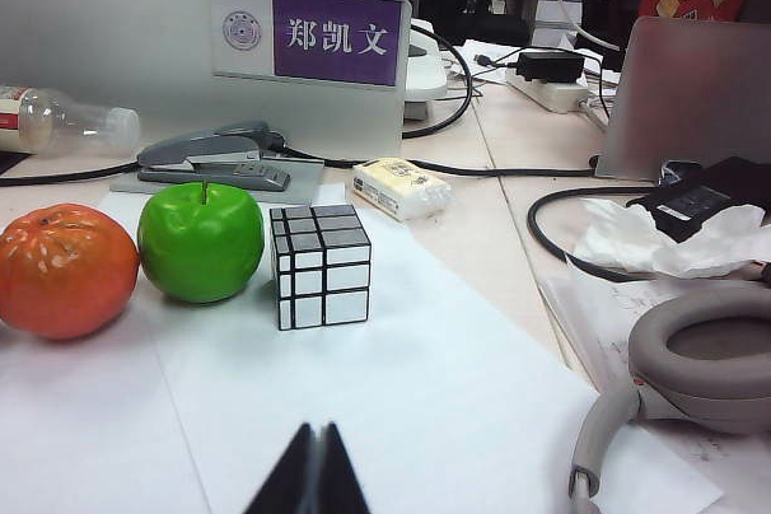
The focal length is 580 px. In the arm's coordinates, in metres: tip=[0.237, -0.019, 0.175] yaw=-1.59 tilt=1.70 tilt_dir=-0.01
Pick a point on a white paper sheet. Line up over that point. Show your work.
White paper sheet: at (458, 415)
Going straight down, the gripper lands: below the image
Offset right in the image: about 0.058 m
Offset up in the image: about 0.168 m
Image right, in the arm's axes = (cos(yaw), sin(yaw)) = (cos(-1.59), sin(-1.59)) = (-0.019, -1.000)
Image up, in the arm's axes = (-sin(yaw), cos(yaw)) = (1.000, -0.019)
Move = offset right * image right + offset up * image up = 0.058 * (-0.019, -1.000) + 0.168 * (1.000, -0.019) = (0.167, -0.061) m
Goal = tip + move = (0.237, -0.019) + (0.167, -0.061) = (0.404, -0.080) m
Length of the move = sqrt(0.167^2 + (-0.061)^2) = 0.178 m
Lined up before moving (within 0.02 m)? 0.178 >= 0.02, so no
